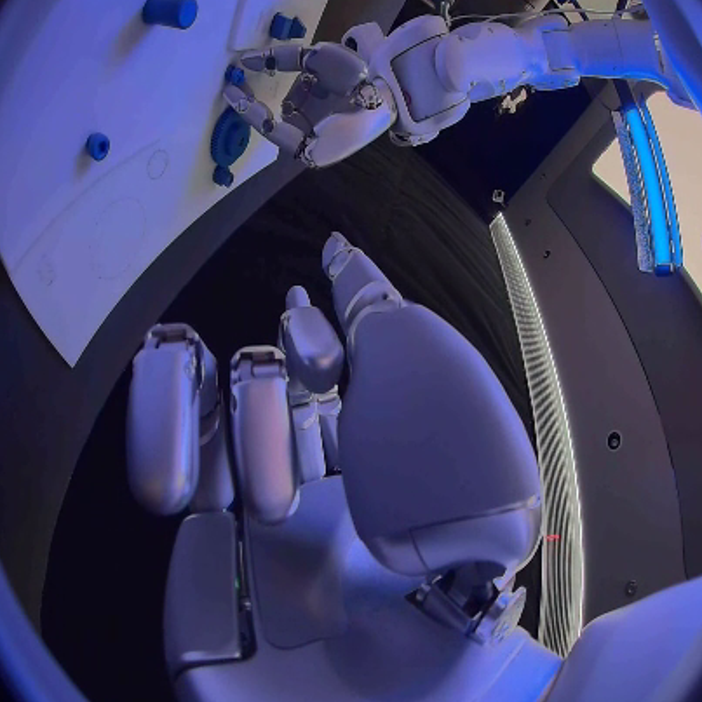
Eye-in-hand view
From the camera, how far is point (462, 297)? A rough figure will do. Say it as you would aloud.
One hundred thirty-seven centimetres

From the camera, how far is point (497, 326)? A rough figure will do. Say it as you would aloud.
One hundred fifty-three centimetres

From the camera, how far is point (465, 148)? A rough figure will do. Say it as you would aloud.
Two hundred fifteen centimetres

